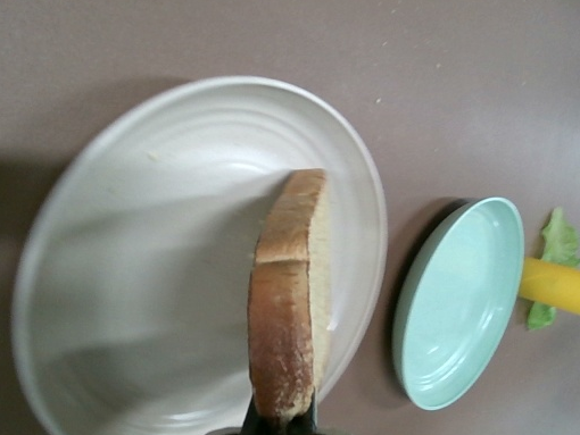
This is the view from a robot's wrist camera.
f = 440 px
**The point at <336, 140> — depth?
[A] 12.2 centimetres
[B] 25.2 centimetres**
B

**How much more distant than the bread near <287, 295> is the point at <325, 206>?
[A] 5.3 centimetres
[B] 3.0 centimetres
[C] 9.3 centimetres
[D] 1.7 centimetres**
C

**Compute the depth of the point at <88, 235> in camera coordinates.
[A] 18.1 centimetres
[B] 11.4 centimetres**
A

